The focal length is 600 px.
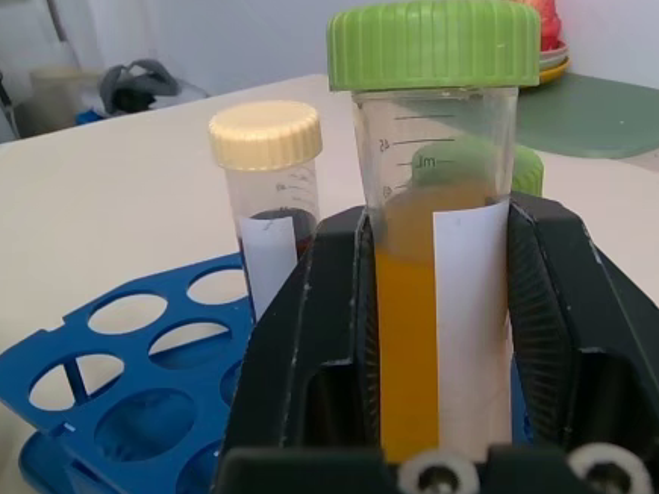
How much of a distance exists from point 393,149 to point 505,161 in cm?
1.7

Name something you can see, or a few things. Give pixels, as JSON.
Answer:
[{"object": "yellow-orange tube", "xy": [424, 235]}]

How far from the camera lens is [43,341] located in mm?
208

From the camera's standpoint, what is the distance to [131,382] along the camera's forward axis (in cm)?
18.2

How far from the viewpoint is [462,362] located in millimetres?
94

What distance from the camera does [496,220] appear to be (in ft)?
0.291

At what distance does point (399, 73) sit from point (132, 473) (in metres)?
0.124

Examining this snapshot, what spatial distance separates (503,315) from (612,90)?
1.817 ft

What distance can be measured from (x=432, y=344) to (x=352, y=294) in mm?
23

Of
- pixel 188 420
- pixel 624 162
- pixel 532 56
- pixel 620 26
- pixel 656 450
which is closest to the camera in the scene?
pixel 656 450

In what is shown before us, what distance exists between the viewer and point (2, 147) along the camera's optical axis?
57.7cm

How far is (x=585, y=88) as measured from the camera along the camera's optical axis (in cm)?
57.2

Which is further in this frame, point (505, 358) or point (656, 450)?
point (505, 358)

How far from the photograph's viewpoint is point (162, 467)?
0.153m

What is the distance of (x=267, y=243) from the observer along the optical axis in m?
0.179

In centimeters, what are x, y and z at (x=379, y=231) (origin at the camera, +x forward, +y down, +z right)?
(9.2, -0.3, 0.8)

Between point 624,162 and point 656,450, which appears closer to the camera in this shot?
point 656,450

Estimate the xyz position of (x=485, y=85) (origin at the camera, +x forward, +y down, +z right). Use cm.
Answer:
(7.7, -2.1, 2.1)
